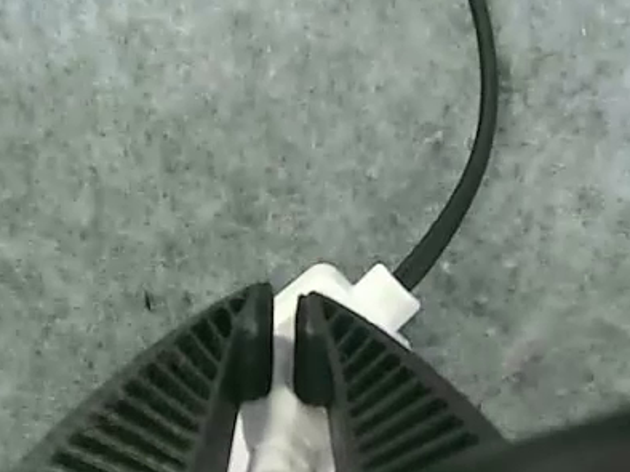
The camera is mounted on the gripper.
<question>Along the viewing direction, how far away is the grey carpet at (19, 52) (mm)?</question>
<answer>That's 155 mm.</answer>
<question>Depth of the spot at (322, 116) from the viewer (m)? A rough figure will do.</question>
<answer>Roughly 0.15 m.</answer>
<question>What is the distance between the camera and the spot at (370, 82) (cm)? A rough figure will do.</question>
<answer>I'd estimate 15 cm.</answer>
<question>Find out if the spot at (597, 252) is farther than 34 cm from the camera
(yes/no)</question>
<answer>No.</answer>
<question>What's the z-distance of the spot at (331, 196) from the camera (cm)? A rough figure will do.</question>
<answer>Its depth is about 15 cm.</answer>
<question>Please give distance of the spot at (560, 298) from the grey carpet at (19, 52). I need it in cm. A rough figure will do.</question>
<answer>It's about 12 cm.</answer>
